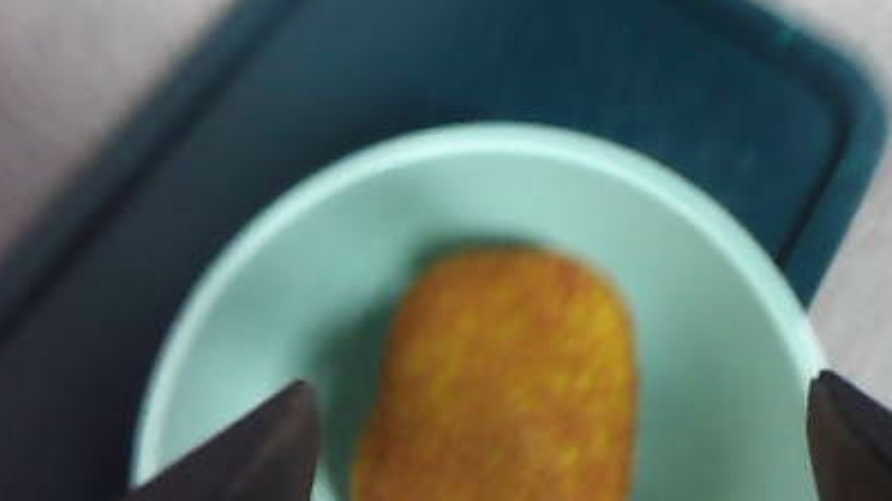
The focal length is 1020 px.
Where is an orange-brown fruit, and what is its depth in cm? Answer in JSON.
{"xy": [499, 427], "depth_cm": 19.0}
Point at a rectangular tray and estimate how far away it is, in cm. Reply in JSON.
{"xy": [461, 1], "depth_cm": 27.9}
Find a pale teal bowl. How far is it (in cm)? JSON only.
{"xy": [731, 362], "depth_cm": 21.1}
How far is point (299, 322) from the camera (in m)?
0.227
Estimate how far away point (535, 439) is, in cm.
18.9
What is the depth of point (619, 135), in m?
0.269
